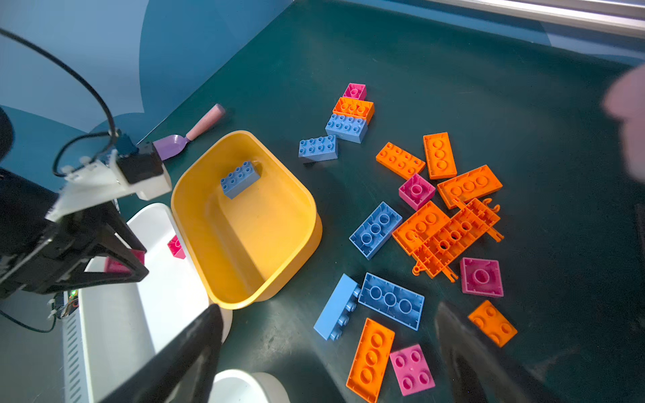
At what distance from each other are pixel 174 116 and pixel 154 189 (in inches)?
17.95

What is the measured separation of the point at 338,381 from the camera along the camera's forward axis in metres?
0.244

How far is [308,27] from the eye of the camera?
57.9 cm

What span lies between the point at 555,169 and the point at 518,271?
12.9cm

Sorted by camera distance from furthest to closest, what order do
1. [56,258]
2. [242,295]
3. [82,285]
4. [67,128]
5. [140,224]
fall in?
[67,128] → [140,224] → [242,295] → [82,285] → [56,258]

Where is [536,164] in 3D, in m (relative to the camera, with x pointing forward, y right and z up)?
(0.278, 0.262, 0.024)

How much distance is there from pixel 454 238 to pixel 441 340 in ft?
0.658

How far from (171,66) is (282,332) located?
65.0 centimetres

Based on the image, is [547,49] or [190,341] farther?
[547,49]

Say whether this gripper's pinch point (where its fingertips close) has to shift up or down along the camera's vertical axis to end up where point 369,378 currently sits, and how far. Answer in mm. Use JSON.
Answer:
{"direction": "down", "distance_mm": 134}

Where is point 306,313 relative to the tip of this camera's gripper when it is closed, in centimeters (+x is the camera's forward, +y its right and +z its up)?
(19.0, -2.1, -10.0)

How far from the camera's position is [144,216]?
1.208 ft

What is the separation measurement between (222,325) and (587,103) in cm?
45.8

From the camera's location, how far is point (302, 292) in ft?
0.975

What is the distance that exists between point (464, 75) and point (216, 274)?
0.466 m

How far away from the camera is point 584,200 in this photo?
0.248 m

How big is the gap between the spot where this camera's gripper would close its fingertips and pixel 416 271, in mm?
192

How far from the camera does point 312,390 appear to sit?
248mm

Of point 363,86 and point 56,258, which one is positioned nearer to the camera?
point 56,258

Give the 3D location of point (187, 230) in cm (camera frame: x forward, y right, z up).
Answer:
(32.4, -19.5, -6.0)

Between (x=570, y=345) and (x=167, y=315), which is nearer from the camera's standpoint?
(x=570, y=345)

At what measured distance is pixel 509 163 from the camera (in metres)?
0.289

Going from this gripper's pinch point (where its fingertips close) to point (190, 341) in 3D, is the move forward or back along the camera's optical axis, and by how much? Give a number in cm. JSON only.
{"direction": "back", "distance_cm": 2.1}

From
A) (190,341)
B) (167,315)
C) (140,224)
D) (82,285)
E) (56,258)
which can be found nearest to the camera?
(190,341)

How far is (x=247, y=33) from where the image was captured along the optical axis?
0.645m

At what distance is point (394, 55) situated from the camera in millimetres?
438

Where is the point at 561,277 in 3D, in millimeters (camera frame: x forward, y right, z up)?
(227, 238, -87)
